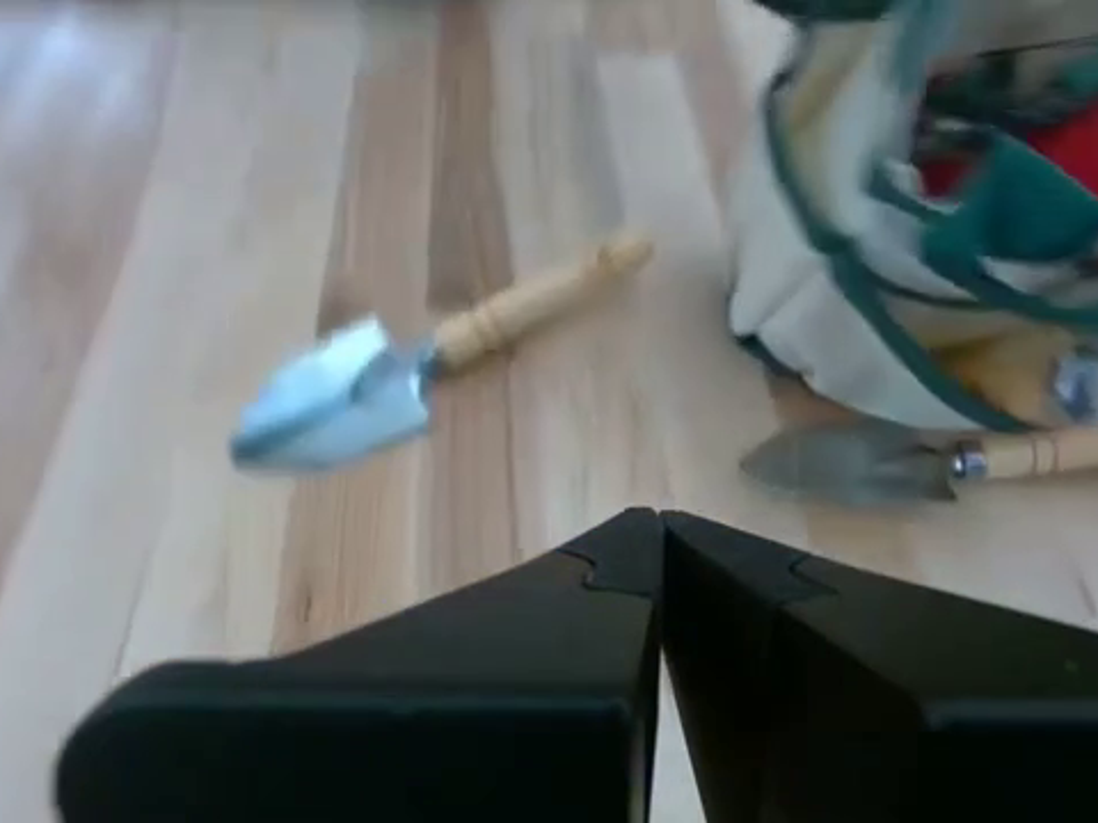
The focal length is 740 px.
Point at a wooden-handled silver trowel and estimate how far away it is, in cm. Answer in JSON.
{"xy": [341, 408], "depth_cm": 26.8}
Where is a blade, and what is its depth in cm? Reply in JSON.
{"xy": [858, 465], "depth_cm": 26.3}
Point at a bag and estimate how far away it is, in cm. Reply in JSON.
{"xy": [845, 250], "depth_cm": 21.7}
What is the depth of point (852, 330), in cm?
23.8
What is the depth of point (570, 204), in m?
0.340
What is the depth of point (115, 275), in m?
0.309
